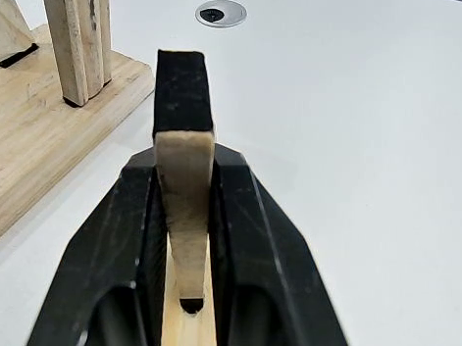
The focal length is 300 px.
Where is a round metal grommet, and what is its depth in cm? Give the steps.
Position in the image: (220, 14)
Opposite edges: (195, 14), (246, 14)
Span in pixels = 246 − 195 = 51 px
True span ≈ 5.2 cm
Depth = focal length × true span ÷ span in pixels = 300 × 5.2 ÷ 51 = 30.6 cm
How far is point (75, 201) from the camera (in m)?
0.187
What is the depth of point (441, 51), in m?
0.254
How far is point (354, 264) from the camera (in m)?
0.158
